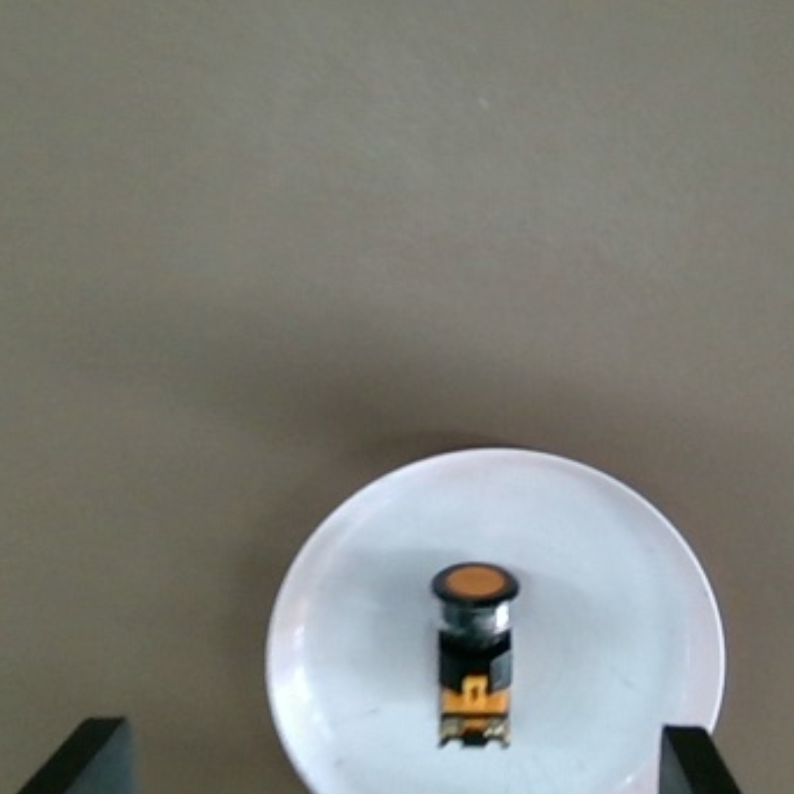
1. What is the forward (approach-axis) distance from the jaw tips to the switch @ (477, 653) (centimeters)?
18.0 centimeters
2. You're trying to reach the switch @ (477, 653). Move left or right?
right
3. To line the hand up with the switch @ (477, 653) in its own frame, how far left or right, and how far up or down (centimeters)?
1.8 centimeters right, 5.2 centimeters down
